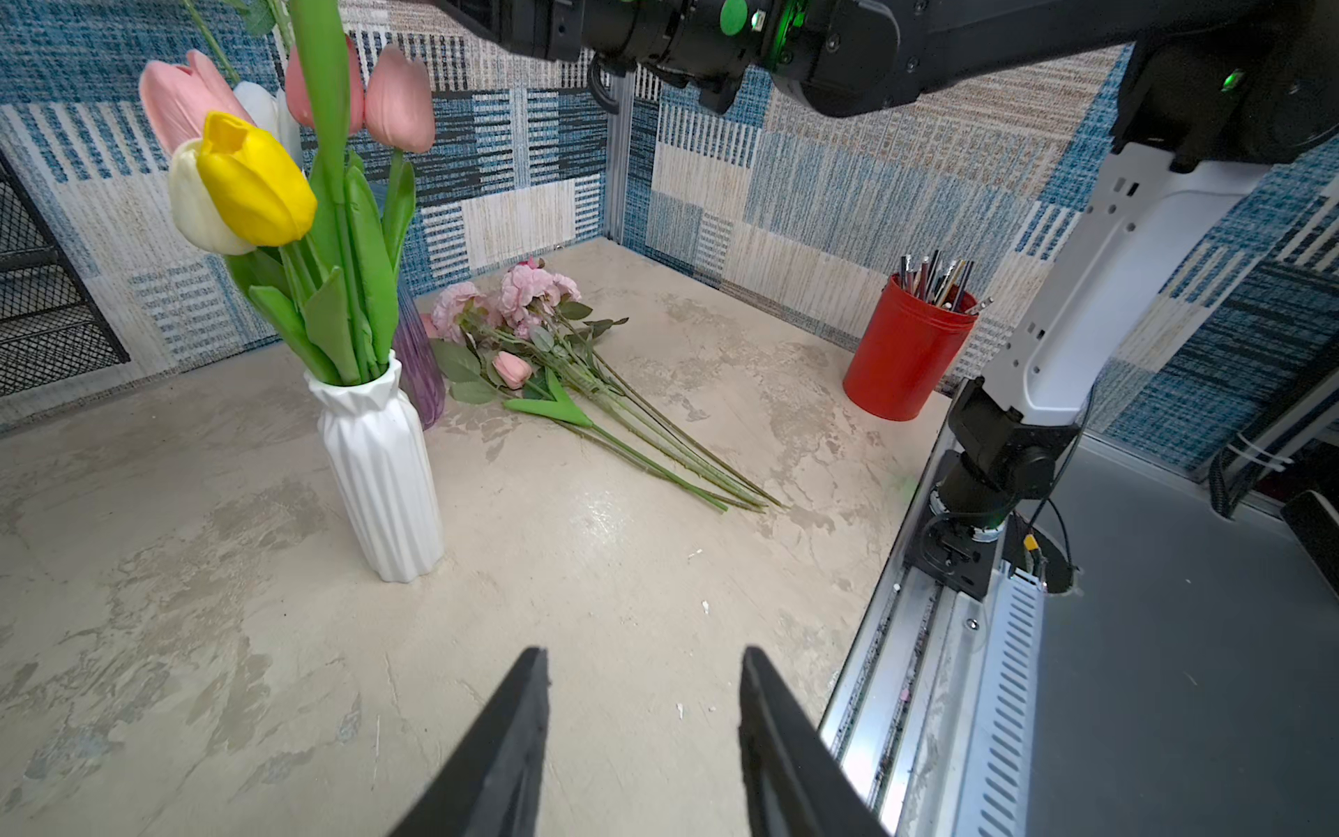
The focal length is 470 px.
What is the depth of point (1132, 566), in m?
0.489
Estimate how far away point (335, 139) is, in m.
0.211
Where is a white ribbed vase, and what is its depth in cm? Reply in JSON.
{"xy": [369, 425], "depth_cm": 29.3}
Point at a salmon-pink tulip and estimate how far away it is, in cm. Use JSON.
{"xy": [402, 126], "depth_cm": 23.0}
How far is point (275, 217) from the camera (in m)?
0.182
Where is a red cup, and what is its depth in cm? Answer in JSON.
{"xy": [913, 338], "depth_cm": 56.9}
